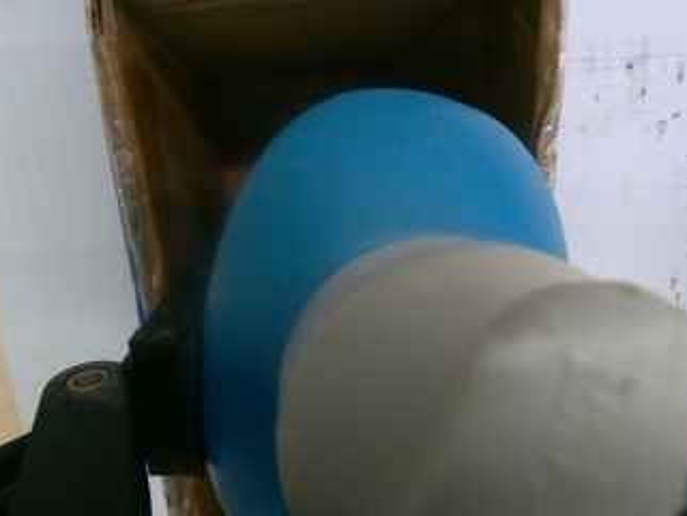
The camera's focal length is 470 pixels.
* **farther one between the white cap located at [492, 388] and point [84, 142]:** point [84, 142]
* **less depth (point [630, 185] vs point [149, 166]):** point [149, 166]
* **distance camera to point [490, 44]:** 12.9 cm
